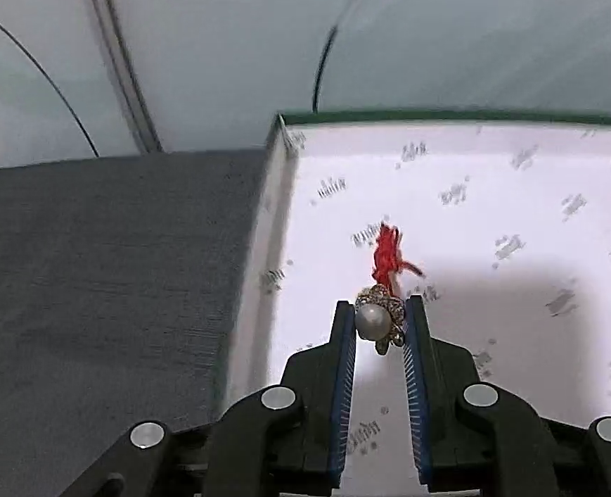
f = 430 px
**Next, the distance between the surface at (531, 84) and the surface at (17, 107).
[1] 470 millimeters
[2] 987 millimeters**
1

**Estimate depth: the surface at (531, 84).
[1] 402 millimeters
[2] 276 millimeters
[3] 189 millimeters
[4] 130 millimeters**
2

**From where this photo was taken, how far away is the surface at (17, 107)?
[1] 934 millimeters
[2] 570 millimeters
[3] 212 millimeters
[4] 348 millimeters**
4

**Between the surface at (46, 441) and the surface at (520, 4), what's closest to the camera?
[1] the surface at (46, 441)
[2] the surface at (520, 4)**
1

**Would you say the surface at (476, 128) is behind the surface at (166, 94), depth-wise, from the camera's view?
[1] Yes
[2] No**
2

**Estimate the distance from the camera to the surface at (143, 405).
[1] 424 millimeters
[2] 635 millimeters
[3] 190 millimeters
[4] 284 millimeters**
3

